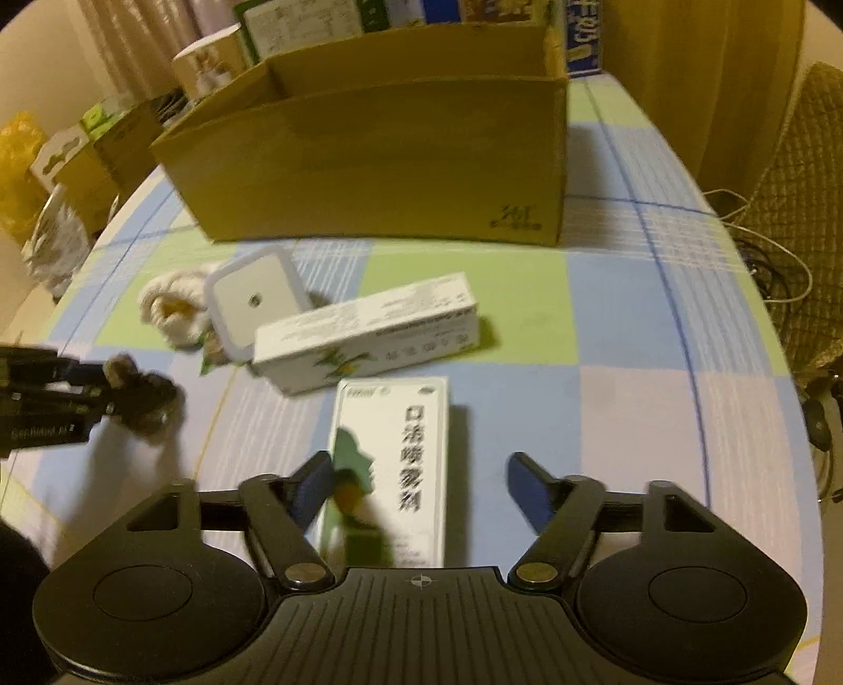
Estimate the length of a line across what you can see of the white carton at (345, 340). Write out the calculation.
Actual size ≈ 12.6 cm
Opposite edges: (254, 365), (476, 307)
Size in pixels = √((476 − 254)² + (365 − 307)²) = 229 px
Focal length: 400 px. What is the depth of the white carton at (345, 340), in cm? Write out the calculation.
Depth = focal length × actual size ÷ size in pixels = 400 × 12.6 ÷ 229 = 22.0 cm
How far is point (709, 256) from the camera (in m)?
0.246
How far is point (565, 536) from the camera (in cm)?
6.9
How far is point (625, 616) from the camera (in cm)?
4.3
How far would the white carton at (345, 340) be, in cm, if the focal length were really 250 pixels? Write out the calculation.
Depth = focal length × actual size ÷ size in pixels = 250 × 12.6 ÷ 229 = 13.8 cm
